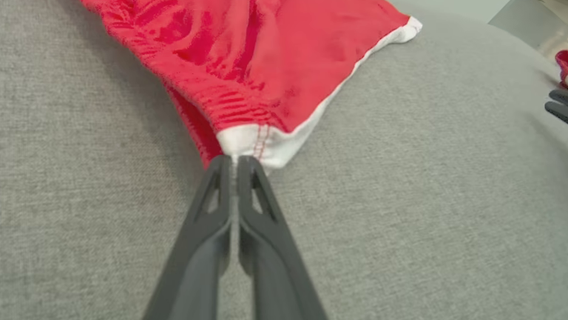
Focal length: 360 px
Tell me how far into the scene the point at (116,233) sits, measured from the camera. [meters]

0.114 m

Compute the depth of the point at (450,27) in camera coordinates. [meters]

0.449 m

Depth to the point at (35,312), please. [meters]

0.091 m

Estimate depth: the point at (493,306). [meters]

0.185 m

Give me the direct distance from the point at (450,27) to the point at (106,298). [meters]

0.471 m

